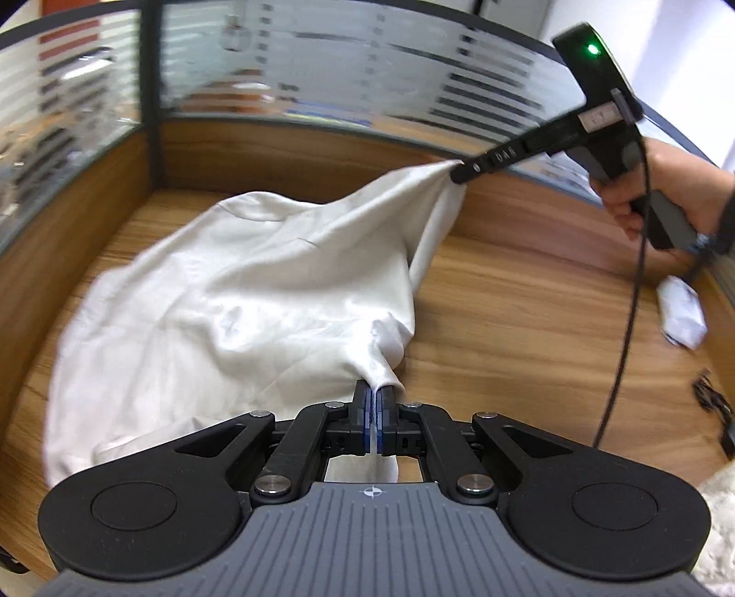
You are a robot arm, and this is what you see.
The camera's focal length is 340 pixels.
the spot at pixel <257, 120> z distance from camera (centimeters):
42.8
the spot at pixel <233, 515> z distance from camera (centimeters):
4.9
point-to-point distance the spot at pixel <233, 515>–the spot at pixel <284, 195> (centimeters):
52.8
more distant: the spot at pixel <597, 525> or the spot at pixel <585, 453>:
spot at pixel <585, 453>
